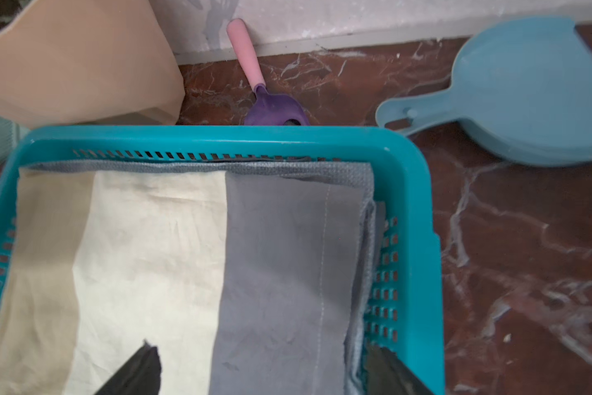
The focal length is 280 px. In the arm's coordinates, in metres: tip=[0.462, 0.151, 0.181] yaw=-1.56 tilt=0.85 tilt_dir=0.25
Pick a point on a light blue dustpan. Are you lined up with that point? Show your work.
Light blue dustpan: pixel (527, 95)
Where the gripper would land if lowered vertically: (307, 333)
Error right in the image ≈ 0.204 m
Error up in the image ≈ 0.189 m
Image right, in the arm's axes = (cos(yaw), sin(yaw)) = (cos(-1.56), sin(-1.56)) = (0.011, -1.000)
Image up, in the arm's axes = (-sin(yaw), cos(yaw)) = (1.000, 0.011)
Move = error right × image right + error up × image up = 0.204 × (0.011, -1.000) + 0.189 × (1.000, 0.011) = (0.191, -0.202) m
Goal = tip + move = (0.462, 0.151) + (0.191, -0.202) = (0.653, -0.051) m
Distance to move = √(0.191² + (-0.202)²) = 0.278 m
Lined up (within 0.02 m)? 0.278 ≥ 0.02, so no
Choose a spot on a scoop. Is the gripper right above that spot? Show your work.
Scoop: pixel (248, 60)
Where the gripper would land if lowered vertically: (307, 333)
Error right in the image ≈ -0.064 m
Error up in the image ≈ 0.282 m
Image right, in the arm's axes = (cos(yaw), sin(yaw)) = (cos(-1.56), sin(-1.56)) = (0.011, -1.000)
Image up, in the arm's axes = (-sin(yaw), cos(yaw)) = (1.000, 0.011)
Move = error right × image right + error up × image up = -0.064 × (0.011, -1.000) + 0.282 × (1.000, 0.011) = (0.281, 0.067) m
Goal = tip + move = (0.462, 0.151) + (0.281, 0.067) = (0.743, 0.218) m
Distance to move = √(0.281² + 0.067²) = 0.289 m
Lined up (within 0.02 m)? 0.289 ≥ 0.02, so no
